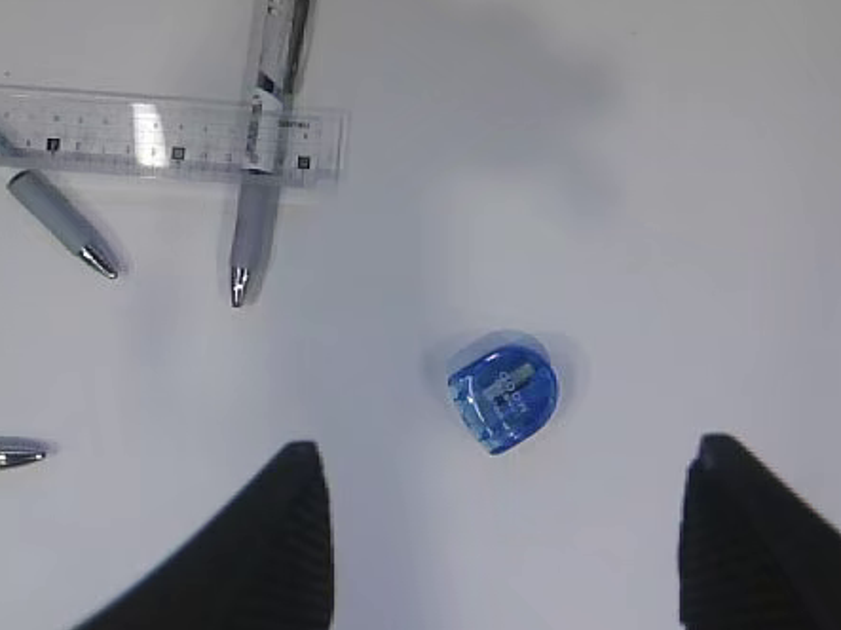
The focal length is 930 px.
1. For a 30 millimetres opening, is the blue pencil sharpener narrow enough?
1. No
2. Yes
1. No
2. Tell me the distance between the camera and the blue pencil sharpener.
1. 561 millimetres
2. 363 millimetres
2. 363 millimetres
